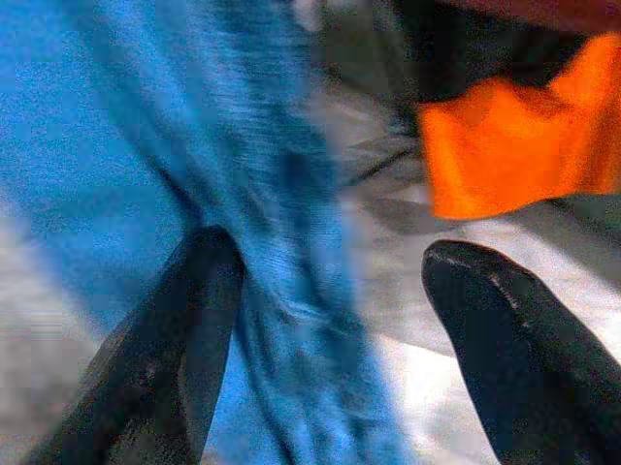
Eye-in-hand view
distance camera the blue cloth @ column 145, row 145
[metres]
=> approximately 0.084 metres
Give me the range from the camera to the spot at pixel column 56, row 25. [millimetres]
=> approximately 74 millimetres
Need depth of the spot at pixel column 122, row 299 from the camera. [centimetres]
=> approximately 9.7 centimetres
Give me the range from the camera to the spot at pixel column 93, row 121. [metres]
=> approximately 0.083 metres
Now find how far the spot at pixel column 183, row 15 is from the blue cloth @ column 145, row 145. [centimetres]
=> approximately 2.9 centimetres
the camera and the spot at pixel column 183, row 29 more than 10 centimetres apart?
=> no
